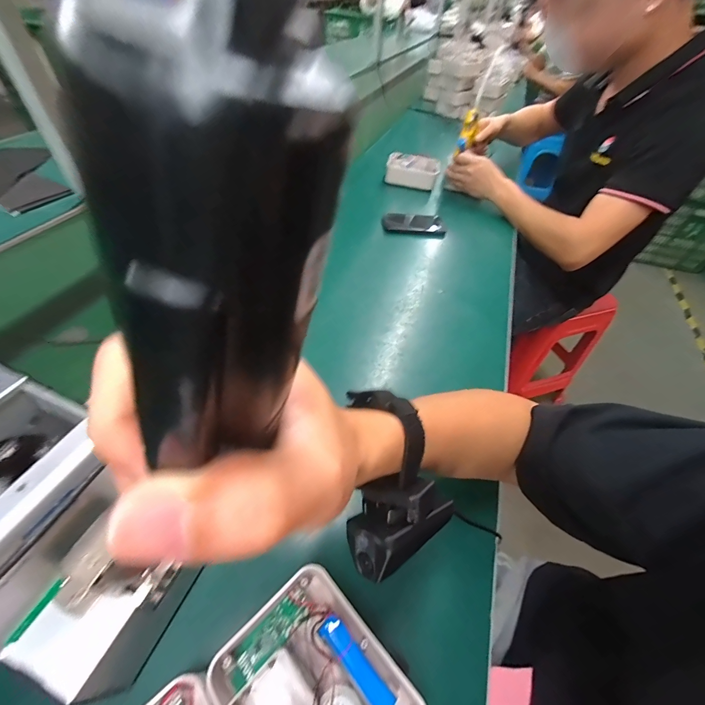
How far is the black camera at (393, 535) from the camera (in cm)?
19.2
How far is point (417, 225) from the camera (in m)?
0.69
